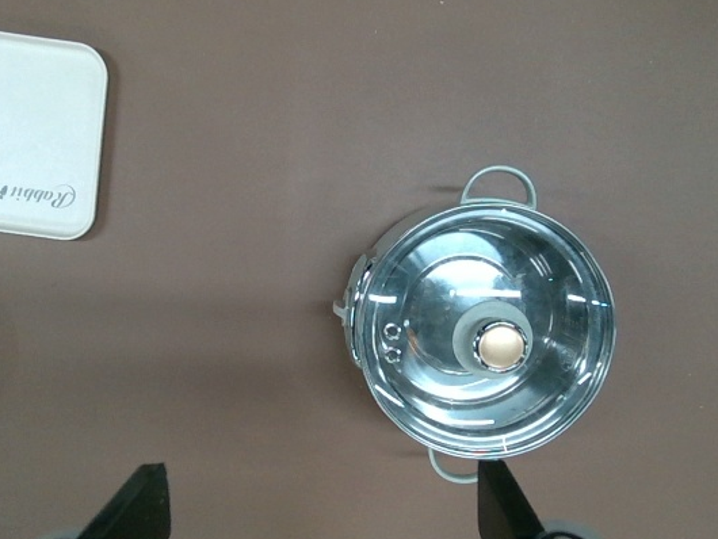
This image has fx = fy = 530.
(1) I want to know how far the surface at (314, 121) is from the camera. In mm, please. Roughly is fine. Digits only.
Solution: 603
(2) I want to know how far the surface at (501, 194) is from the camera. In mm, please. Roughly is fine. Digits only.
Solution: 608
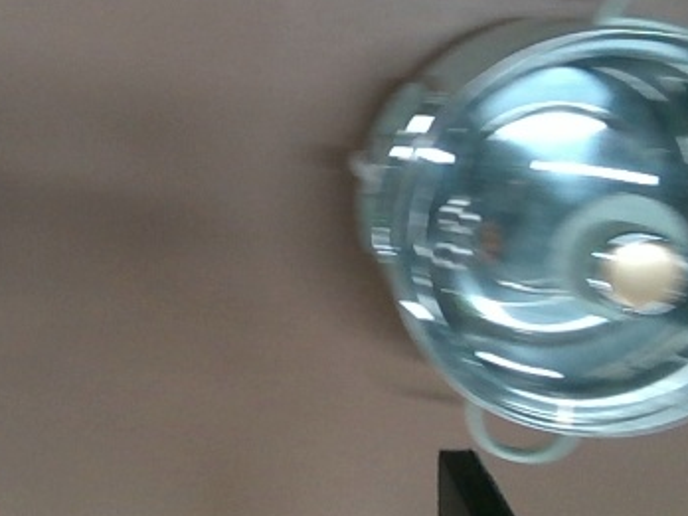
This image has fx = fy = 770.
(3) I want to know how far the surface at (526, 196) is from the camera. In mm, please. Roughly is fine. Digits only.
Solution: 542
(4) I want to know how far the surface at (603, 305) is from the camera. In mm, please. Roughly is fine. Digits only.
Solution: 419
